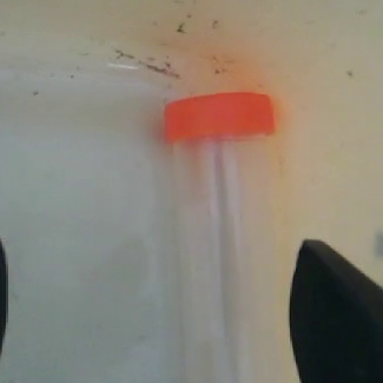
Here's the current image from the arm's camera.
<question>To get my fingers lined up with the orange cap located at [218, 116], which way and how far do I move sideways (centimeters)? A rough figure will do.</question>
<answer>Right: 2 centimeters</answer>
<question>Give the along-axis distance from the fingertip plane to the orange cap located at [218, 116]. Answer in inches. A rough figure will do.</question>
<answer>3 inches</answer>
